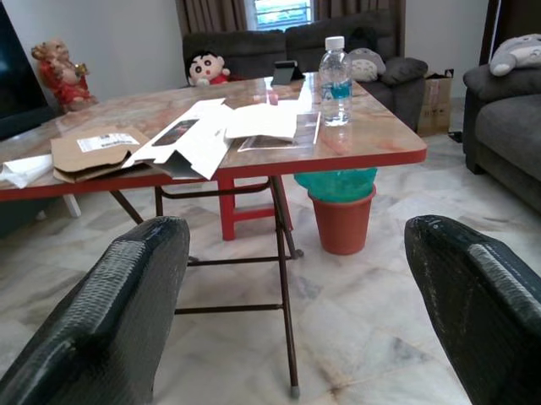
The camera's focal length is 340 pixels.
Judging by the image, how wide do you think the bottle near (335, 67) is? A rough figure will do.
5 centimeters
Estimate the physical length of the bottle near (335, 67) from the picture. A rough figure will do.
14 centimeters
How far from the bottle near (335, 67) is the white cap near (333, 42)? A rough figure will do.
4 centimeters
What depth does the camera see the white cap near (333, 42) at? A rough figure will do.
54 centimeters
